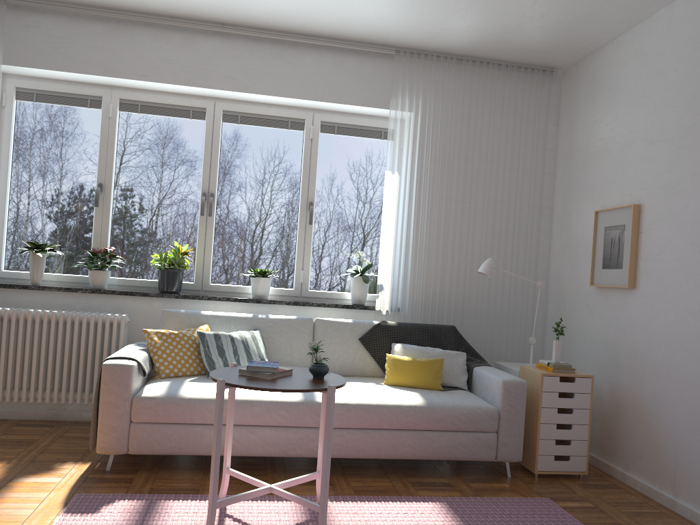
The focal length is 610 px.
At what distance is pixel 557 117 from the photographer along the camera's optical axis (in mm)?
4873

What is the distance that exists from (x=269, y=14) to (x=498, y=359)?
3041 millimetres

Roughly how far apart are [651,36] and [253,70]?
2.69 meters

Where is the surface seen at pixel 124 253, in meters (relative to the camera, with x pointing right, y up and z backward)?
(-1.71, 0.15, -4.58)

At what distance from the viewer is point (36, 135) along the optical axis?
4.47 m

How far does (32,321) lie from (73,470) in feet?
4.11

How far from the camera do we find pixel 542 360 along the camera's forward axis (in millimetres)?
3887

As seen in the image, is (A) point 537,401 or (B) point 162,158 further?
(B) point 162,158

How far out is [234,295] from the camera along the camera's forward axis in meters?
4.68

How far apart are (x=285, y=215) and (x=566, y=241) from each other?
2.18m

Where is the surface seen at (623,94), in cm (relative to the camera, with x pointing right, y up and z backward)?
(182, 119, -404)

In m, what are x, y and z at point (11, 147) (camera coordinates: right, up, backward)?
(-2.47, 0.91, -4.43)

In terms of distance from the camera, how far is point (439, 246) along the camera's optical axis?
15.3 ft

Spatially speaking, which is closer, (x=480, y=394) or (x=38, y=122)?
(x=480, y=394)

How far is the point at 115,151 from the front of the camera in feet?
14.9

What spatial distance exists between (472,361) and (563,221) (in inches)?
53.9

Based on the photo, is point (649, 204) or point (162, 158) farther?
point (162, 158)

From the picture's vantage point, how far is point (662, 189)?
359 centimetres

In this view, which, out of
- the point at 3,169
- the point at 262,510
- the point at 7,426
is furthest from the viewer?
the point at 3,169

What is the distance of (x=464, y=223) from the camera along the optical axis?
4690 mm

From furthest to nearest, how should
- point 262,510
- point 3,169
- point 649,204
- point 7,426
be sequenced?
point 3,169, point 7,426, point 649,204, point 262,510

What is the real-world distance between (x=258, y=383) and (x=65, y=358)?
2151 mm

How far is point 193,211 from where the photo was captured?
4.66 metres
